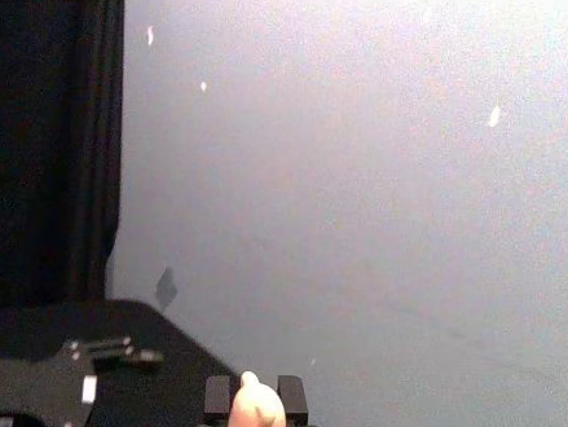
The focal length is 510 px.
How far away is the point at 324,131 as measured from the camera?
562mm

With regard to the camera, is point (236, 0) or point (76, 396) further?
point (236, 0)

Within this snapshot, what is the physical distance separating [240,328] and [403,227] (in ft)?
0.944

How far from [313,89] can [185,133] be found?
0.877 feet

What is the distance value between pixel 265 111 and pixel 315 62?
0.304 ft

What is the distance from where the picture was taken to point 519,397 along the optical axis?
16.22 inches

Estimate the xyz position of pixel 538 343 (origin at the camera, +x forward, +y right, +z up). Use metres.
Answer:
(0.402, 0.192, -0.099)

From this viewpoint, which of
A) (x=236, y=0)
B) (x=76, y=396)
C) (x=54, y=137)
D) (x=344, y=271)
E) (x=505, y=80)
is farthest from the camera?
(x=54, y=137)

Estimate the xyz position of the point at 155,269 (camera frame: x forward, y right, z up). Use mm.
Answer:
(847, -218, -96)

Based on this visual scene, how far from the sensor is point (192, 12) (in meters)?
0.752

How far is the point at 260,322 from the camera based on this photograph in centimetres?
64.3

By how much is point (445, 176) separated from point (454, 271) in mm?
82

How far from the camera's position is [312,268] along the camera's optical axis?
0.577 m

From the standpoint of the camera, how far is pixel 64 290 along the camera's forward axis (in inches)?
36.85

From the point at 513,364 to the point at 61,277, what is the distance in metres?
0.802

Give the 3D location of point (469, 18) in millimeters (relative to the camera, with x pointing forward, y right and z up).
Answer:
(442, 151, 161)

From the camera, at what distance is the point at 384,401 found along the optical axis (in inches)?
19.86

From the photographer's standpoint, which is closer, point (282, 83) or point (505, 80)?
point (505, 80)

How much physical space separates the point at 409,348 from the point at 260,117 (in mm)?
325

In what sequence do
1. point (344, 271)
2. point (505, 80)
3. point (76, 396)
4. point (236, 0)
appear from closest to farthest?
point (76, 396) < point (505, 80) < point (344, 271) < point (236, 0)

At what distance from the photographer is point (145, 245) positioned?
2.868ft

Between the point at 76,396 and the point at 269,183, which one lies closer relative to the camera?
the point at 76,396

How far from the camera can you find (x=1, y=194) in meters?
0.852
